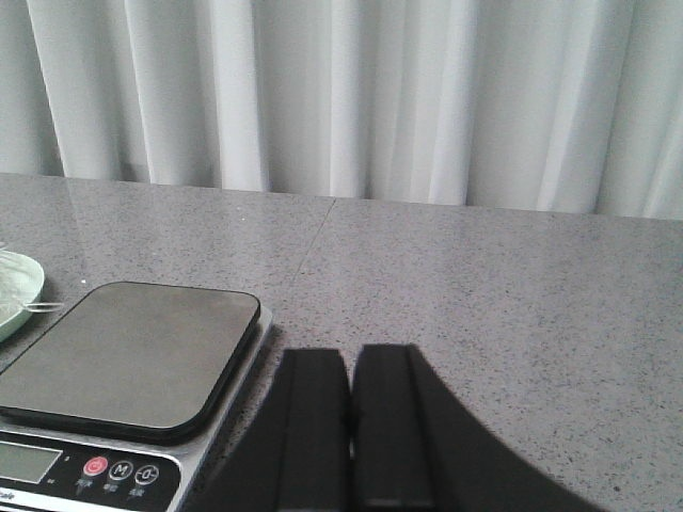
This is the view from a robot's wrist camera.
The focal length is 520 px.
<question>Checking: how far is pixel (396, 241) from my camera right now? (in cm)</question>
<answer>approx. 58.2 centimetres</answer>
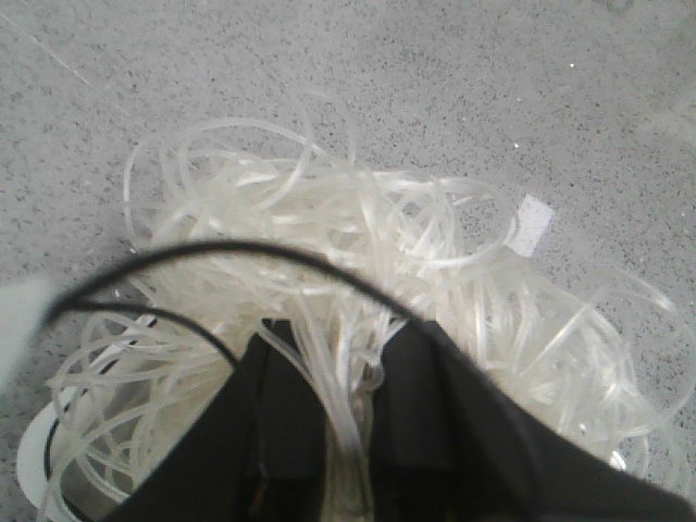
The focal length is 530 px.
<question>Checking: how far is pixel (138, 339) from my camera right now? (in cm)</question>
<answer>approx. 16.6 centimetres</answer>
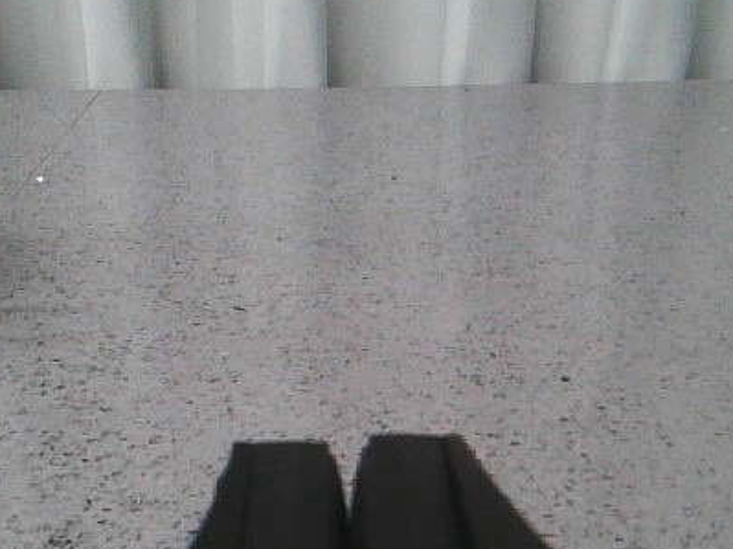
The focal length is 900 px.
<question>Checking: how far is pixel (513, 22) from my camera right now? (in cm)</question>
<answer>approx. 69.4 centimetres</answer>
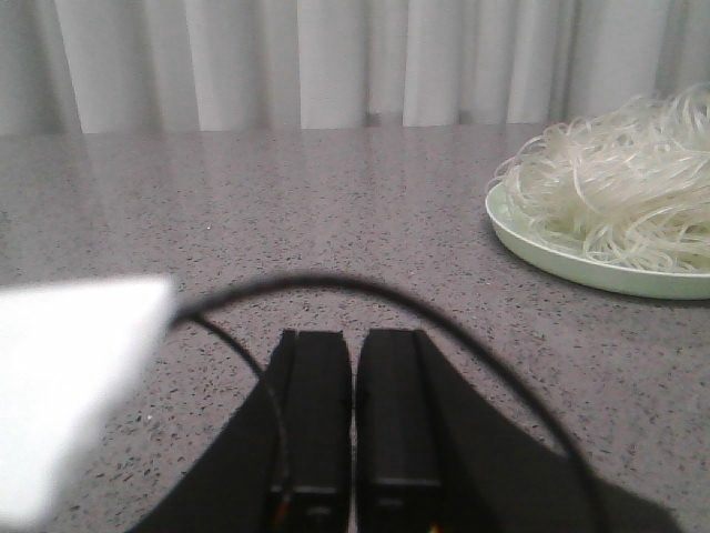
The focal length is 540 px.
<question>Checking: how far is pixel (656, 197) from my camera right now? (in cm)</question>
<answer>approx. 29.5 centimetres</answer>
